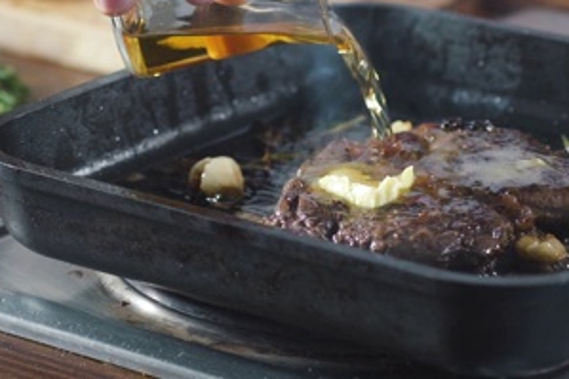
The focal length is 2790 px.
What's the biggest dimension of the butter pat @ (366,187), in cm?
approximately 3.9 cm

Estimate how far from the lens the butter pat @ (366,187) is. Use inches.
approximately 45.3 in

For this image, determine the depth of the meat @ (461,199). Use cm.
approximately 114.1 cm

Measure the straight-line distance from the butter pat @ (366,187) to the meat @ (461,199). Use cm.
approximately 4.0 cm

